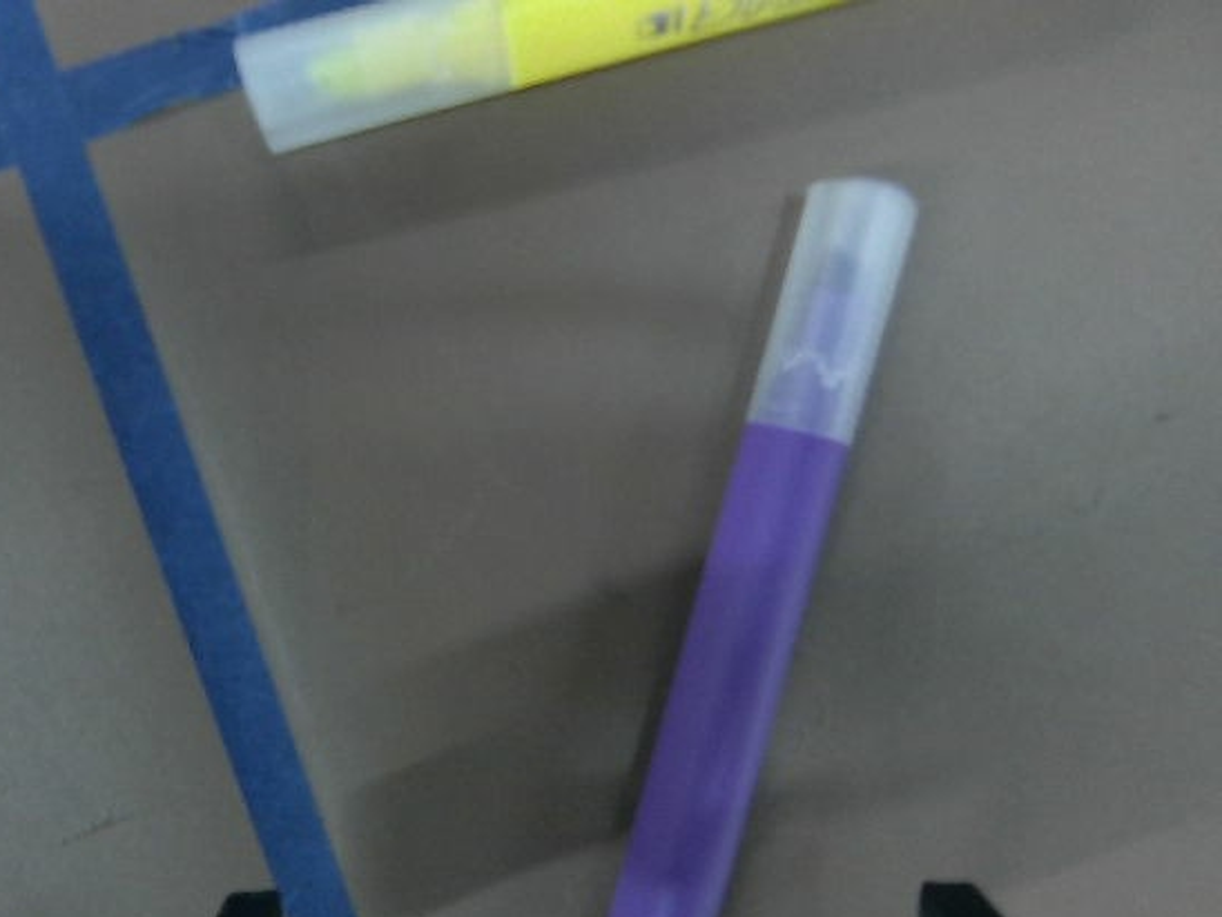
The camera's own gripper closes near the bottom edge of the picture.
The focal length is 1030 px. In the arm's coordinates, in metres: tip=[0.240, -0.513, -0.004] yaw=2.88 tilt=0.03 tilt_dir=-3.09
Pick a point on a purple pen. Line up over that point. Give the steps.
Purple pen: pixel (857, 221)
Where the gripper would land: (594, 909)
Offset right in the picture ≈ 0.038 m
Offset up in the picture ≈ 0.103 m
Picture right, in the arm's axes = (cos(yaw), sin(yaw)) = (cos(2.88), sin(2.88)) = (-0.966, 0.259)
Picture up, in the arm's axes = (-sin(yaw), cos(yaw)) = (-0.259, -0.966)
Move = offset right × picture right + offset up × picture up = 0.038 × (-0.966, 0.259) + 0.103 × (-0.259, -0.966) = (-0.063, -0.090) m
New position = tip + move = (0.240, -0.513) + (-0.063, -0.090) = (0.177, -0.603) m
Length of the move = √((-0.063)² + (-0.090)²) = 0.110 m
Already lined up (within 0.02 m)? 0.110 ≥ 0.02, so no
